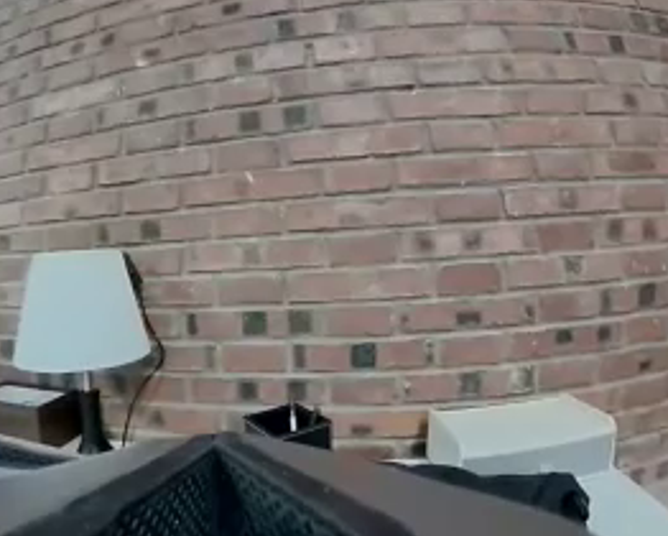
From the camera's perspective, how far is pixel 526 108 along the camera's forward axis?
2.168 feet

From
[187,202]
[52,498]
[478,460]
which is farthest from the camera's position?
[187,202]

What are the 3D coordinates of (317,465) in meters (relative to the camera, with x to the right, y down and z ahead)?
(-0.002, 0.051, 0.095)

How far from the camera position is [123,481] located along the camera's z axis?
0.071 meters

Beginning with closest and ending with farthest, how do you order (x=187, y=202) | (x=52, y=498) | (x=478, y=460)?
(x=52, y=498) < (x=478, y=460) < (x=187, y=202)

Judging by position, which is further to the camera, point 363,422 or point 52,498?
point 363,422

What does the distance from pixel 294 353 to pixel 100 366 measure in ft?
1.034

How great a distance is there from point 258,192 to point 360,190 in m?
0.172

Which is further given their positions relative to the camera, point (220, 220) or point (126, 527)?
point (220, 220)

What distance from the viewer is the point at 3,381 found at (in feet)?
2.043

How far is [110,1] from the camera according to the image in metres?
0.620

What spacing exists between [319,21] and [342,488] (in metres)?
0.750

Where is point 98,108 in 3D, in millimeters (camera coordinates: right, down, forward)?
(-455, -323, 624)

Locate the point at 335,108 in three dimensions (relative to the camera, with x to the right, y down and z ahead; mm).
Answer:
(11, -274, 645)

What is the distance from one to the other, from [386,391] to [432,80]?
53.6 centimetres

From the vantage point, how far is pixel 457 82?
2.147 feet

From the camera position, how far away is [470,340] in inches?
26.02

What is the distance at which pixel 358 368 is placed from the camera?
0.654 meters

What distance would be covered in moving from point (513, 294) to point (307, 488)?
0.660 m

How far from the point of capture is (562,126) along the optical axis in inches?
26.16

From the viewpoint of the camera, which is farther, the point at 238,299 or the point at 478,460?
the point at 238,299

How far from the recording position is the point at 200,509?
0.294 ft

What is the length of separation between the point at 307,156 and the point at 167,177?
0.256 meters
